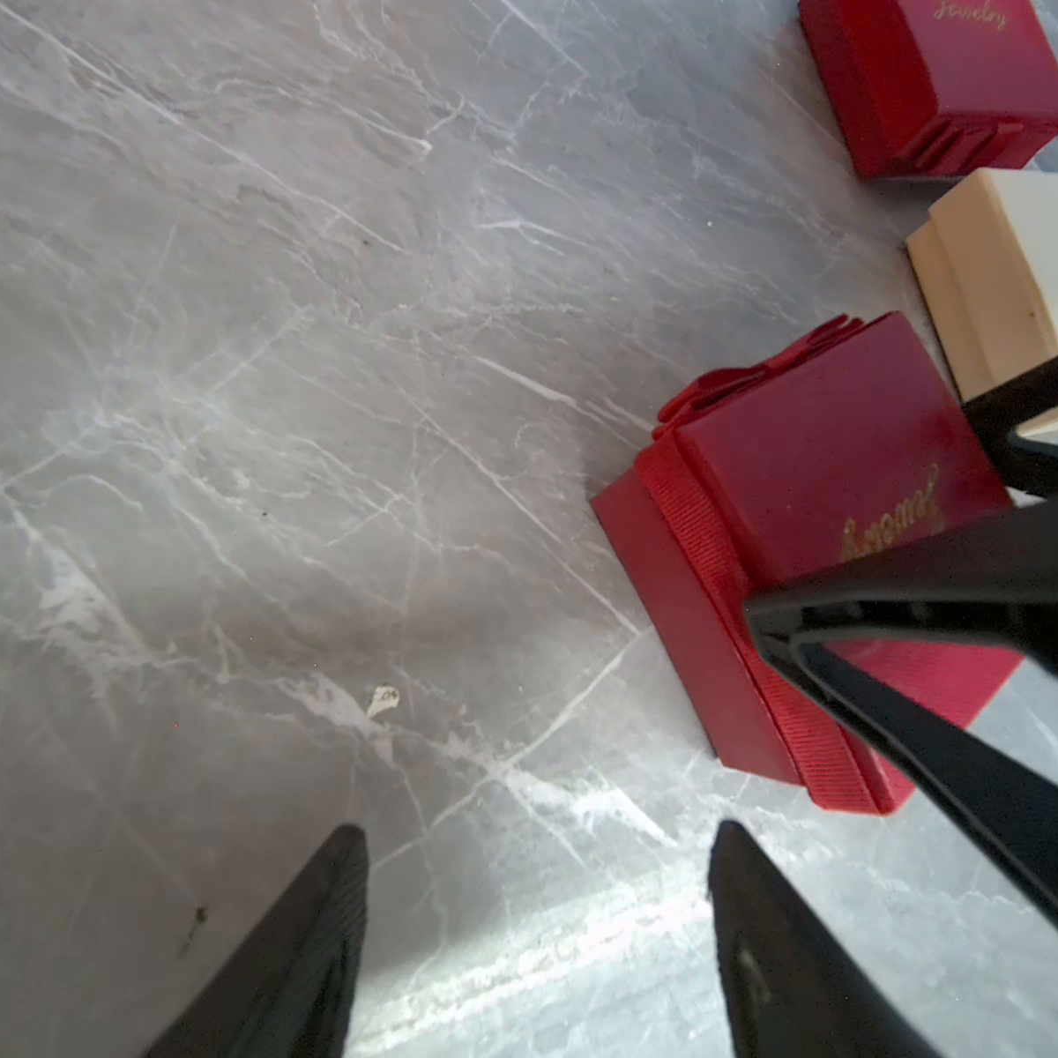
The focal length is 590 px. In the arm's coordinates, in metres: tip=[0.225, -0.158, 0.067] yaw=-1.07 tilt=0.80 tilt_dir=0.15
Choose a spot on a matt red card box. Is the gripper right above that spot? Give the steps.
Matt red card box: at (945, 85)
Going straight down, the gripper lands at: (468, 798)
Gap right in the image: about 0.157 m
Gap up in the image: about 0.216 m
Image right, in the arm's axes = (cos(yaw), sin(yaw)) = (cos(-1.07), sin(-1.07)) = (0.480, -0.877)
Image up, in the arm's axes = (-sin(yaw), cos(yaw)) = (0.877, 0.480)
Move = gap right * image right + gap up * image up = 0.157 * (0.480, -0.877) + 0.216 * (0.877, 0.480) = (0.265, -0.034) m
New position = tip + move = (0.225, -0.158) + (0.265, -0.034) = (0.490, -0.192) m
Distance to move = sqrt(0.265^2 + (-0.034)^2) = 0.267 m
Lined up (within 0.02 m)? 0.267 >= 0.02, so no
